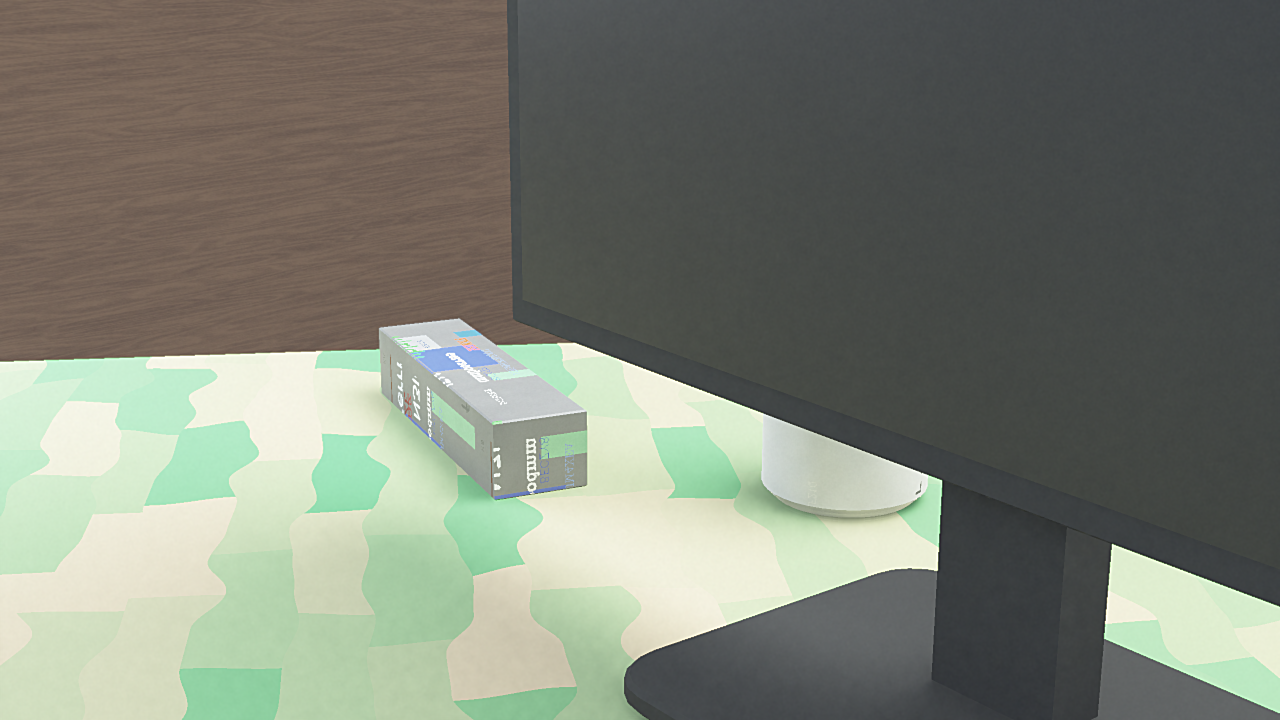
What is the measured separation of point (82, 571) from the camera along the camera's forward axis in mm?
760

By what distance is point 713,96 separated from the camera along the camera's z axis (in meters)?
0.667

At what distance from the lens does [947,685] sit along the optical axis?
0.636 meters

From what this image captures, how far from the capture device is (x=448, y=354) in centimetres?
93.8

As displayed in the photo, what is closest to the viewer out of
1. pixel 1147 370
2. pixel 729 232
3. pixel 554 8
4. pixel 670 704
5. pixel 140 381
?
pixel 1147 370

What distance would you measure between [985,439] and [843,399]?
67 millimetres

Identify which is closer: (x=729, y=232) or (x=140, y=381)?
(x=729, y=232)

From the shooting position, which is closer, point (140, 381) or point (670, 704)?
point (670, 704)

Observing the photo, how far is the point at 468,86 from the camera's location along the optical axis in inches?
141.14

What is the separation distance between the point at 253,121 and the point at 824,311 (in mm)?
2783

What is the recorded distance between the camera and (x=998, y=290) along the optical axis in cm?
57.1

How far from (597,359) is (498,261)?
2.689 metres

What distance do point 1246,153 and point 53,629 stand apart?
1.588 feet

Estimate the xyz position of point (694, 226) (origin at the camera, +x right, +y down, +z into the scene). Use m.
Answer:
(0.021, -0.052, 0.690)

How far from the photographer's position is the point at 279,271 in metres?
3.382

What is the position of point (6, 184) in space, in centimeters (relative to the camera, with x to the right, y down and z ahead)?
(-107.1, -29.7, 298.8)

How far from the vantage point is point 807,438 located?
2.659 feet
